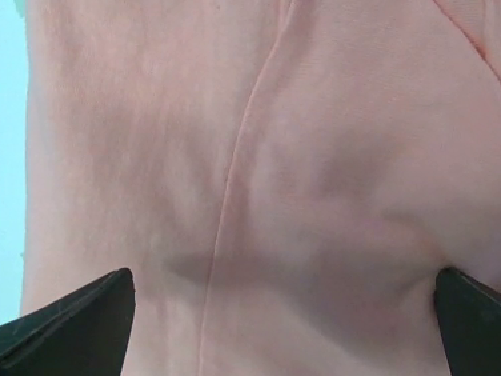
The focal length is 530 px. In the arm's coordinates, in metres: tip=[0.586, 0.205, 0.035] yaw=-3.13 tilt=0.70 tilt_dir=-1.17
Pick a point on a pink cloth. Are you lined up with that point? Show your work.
Pink cloth: pixel (309, 100)
Going straight down, the gripper lands at: (300, 261)
Offset right in the image ≈ 0.004 m
Offset up in the image ≈ 0.049 m
Image right, in the arm's axes = (cos(yaw), sin(yaw)) = (cos(-3.13), sin(-3.13)) = (-1.000, -0.012)
Image up, in the arm's axes = (-sin(yaw), cos(yaw)) = (0.012, -1.000)
Move = offset right × image right + offset up × image up = 0.004 × (-1.000, -0.012) + 0.049 × (0.012, -1.000) = (-0.003, -0.049) m
Goal = tip + move = (0.586, 0.205) + (-0.003, -0.049) = (0.583, 0.156) m
Length of the move = √((-0.003)² + (-0.049)²) = 0.049 m
Lined up (within 0.02 m)? 0.049 ≥ 0.02, so no
